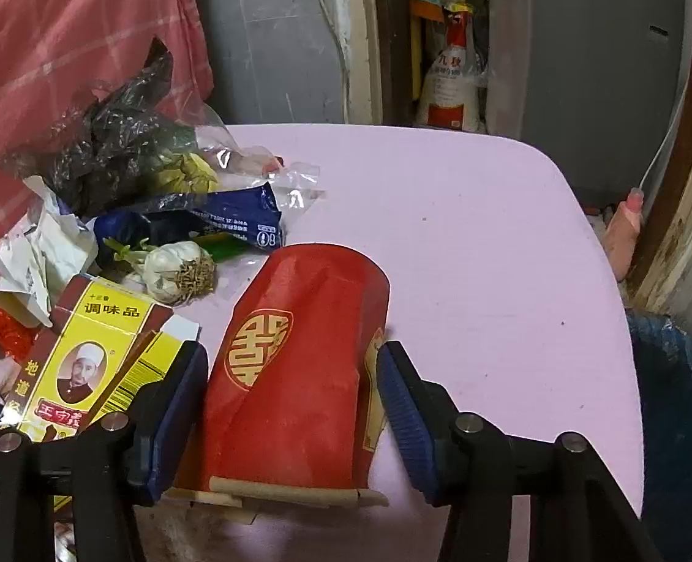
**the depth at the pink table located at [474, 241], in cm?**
19.4 cm

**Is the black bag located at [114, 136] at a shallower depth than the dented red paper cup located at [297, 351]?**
Nope

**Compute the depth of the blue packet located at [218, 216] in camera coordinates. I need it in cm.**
18.2 cm

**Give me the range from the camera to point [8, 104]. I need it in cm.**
20.3 cm

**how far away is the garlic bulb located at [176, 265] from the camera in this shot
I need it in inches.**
6.5 in

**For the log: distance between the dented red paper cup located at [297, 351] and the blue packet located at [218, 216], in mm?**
110 mm

